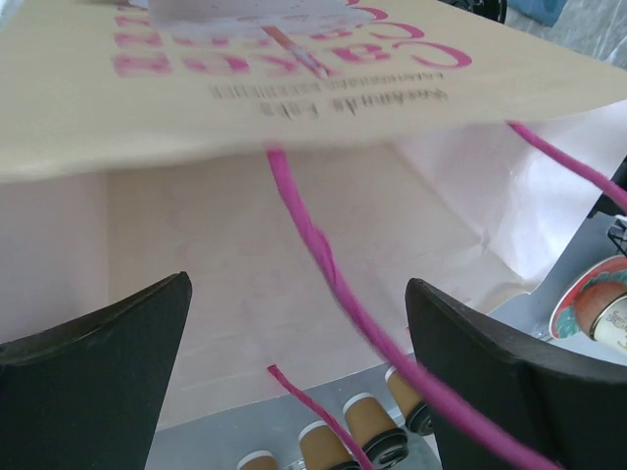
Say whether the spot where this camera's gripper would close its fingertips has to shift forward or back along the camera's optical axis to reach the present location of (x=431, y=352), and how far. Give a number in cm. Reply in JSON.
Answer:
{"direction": "back", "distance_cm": 3.3}

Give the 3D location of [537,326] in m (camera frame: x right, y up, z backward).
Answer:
(0.477, -0.189, -0.805)

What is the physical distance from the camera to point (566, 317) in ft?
2.60

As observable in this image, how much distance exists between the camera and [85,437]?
0.08 m

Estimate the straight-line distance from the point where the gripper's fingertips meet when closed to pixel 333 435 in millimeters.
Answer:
592

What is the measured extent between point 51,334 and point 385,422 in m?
0.63

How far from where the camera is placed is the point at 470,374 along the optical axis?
3.48 inches

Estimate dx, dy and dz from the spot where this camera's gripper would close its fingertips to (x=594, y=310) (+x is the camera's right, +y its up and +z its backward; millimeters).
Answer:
(556, -125, -590)

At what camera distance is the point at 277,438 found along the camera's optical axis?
638mm

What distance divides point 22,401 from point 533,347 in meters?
0.10

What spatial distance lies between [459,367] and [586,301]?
2.769 ft

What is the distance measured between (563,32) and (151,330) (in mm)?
563

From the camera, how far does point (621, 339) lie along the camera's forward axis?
2.308 ft

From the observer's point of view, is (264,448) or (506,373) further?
(264,448)

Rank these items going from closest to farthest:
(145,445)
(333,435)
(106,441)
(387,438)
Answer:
1. (106,441)
2. (145,445)
3. (387,438)
4. (333,435)

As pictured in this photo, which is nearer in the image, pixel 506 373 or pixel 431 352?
pixel 506 373

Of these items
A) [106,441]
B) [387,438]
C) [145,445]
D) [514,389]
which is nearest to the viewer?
[514,389]

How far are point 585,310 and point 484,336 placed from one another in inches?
33.36

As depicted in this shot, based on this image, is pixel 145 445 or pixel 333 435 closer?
pixel 145 445

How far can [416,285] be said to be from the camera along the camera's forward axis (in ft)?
0.44

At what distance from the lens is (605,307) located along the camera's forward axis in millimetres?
726

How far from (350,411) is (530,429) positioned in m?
0.65

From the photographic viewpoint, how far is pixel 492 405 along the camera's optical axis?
0.08m

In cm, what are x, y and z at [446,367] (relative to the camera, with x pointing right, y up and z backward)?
(3.7, -3.6, -10.4)

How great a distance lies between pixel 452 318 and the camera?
0.331 feet

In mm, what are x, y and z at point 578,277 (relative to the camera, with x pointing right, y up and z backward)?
(530, -80, -755)

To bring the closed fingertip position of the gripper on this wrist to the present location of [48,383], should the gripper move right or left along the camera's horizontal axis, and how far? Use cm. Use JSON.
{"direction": "left", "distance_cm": 4.3}
